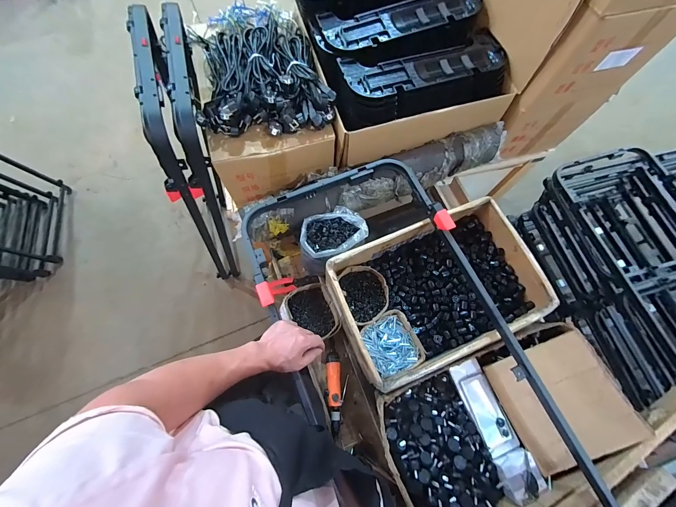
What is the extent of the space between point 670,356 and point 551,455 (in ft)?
2.350

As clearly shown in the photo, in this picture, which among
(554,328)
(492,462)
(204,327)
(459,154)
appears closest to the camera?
(492,462)

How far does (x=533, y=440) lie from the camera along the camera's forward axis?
2.210 feet

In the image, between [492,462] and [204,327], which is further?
[204,327]

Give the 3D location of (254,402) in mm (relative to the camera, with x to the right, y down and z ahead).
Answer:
(-147, 263, 507)

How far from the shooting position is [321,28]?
83.0cm

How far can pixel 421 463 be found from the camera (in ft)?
2.178

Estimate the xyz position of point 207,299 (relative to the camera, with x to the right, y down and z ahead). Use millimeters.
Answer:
(-705, 248, 1558)

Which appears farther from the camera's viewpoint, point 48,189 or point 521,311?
point 48,189

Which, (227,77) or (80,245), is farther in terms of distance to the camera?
(80,245)

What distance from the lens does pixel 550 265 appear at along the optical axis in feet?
5.191

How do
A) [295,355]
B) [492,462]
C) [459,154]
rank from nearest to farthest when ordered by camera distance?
[295,355]
[492,462]
[459,154]

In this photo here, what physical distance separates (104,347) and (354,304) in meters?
1.460

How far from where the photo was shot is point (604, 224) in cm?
148.6

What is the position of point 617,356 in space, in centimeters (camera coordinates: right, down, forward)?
(108.8, 40.0, 112.0)

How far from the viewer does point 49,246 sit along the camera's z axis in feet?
5.231

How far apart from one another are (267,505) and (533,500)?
0.710 m

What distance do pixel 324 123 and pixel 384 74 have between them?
0.221 metres

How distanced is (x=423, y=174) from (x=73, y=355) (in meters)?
1.868

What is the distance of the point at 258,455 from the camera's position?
0.293m

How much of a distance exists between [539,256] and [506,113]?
95.5 centimetres

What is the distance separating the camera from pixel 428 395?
2.384 feet

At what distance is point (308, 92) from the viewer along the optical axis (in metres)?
0.766
